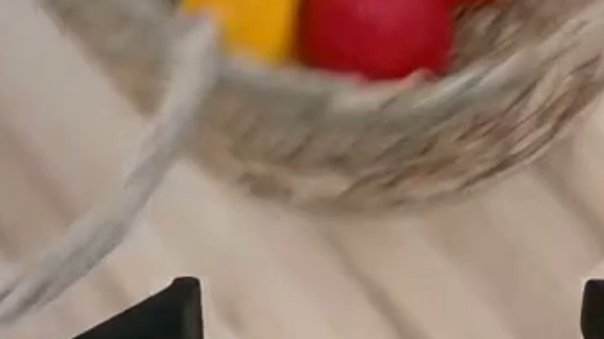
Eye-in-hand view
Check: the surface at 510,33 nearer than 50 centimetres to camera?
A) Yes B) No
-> A)
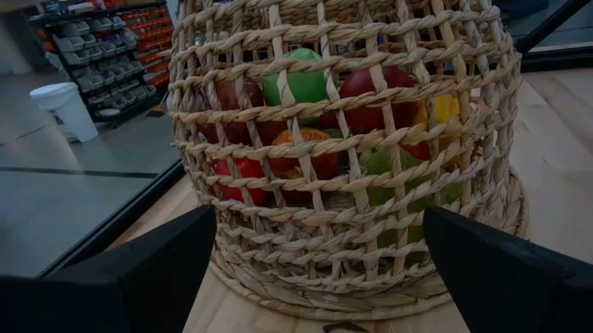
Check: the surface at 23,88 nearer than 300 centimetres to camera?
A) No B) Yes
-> A)
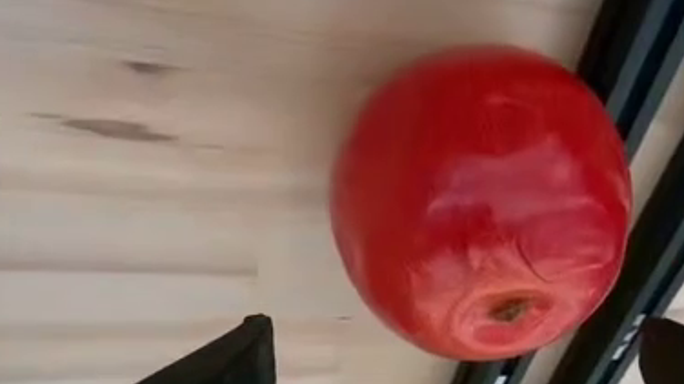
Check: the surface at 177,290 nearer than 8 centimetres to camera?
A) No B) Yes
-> A)
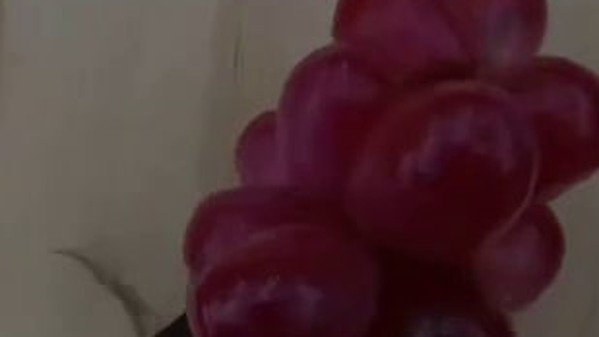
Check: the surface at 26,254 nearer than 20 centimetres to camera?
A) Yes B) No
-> A)
